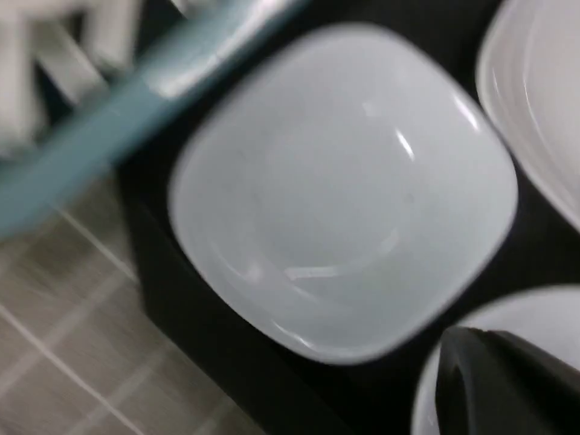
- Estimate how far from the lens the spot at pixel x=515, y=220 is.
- 25.2 centimeters
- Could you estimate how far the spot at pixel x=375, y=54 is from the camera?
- 21.8 centimeters
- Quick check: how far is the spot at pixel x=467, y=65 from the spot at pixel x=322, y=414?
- 16.2 centimeters
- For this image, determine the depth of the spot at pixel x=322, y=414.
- 21.9 centimeters
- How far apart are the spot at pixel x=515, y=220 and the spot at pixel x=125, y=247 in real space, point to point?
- 17.3 centimeters
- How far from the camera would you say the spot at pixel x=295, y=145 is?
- 22.9 centimeters
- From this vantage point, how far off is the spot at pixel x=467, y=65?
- 24.5 centimeters
